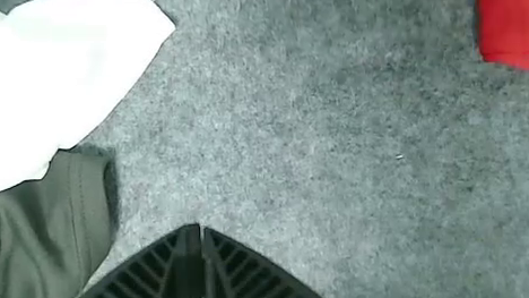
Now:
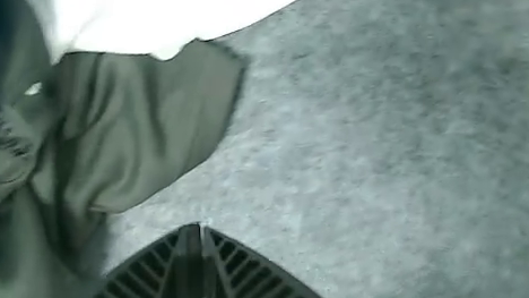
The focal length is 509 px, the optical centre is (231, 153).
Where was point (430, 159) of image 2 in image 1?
[304, 182]
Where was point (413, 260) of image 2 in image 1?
[324, 275]
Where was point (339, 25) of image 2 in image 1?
[180, 93]
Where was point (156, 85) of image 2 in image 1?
[38, 206]
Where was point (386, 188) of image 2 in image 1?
[276, 221]
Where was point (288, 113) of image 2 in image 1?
[166, 185]
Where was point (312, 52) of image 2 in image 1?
[166, 125]
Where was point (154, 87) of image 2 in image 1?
[35, 208]
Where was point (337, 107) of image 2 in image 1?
[206, 165]
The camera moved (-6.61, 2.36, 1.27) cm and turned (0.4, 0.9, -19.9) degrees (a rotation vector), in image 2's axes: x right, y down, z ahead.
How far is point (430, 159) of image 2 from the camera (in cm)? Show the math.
In image 1: (304, 182)
Lens distortion: small
Without the rotation = (304, 182) rotated by (-0.4, -0.9, 19.9) degrees = (281, 207)
Parallax in x = 281 − 430 = -149 px
Pixels from centre = 281 − 231 = 50 px
Depth = (focal length × move right − pixels from centre × move ahead) ÷ parallax = (509 × (-6.61) − 50 × 1.27) ÷ (-149) = (-3364.49 − 63.5) ÷ (-149) = -3427.99 ÷ (-149) = 23.0 cm
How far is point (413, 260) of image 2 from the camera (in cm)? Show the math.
In image 1: (324, 275)
Lens distortion: small
Without the rotation = (324, 275) rotated by (-0.4, -0.9, 19.9) degrees = (268, 301)
Parallax in x = 268 − 413 = -145 px
Pixels from centre = 268 − 231 = 37 px
Depth = (focal length × move right − pixels from centre × move ahead) ÷ parallax = (509 × (-6.61) − 37 × 1.27) ÷ (-145) = (-3364.49 − 46.99) ÷ (-145) = -3411.48 ÷ (-145) = 23.5 cm
